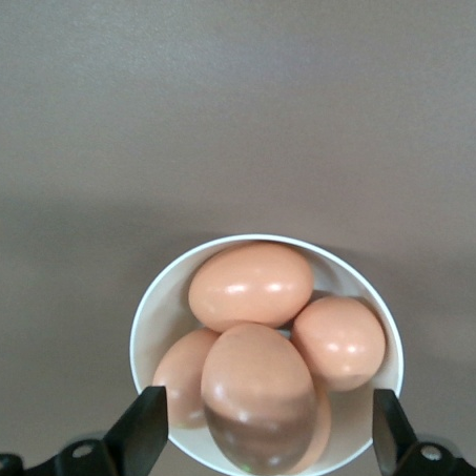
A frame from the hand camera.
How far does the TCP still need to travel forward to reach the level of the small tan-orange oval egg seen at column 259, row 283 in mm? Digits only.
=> 17
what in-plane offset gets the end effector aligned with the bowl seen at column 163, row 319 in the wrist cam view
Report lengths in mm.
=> left: 54, up: 25
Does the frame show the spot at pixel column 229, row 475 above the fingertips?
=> no
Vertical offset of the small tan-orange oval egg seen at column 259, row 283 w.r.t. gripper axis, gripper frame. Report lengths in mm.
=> up: 46
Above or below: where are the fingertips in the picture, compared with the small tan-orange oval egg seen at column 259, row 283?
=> below
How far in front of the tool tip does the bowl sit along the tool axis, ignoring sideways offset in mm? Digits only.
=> 32
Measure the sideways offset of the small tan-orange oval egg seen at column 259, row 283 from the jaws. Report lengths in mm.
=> left: 7
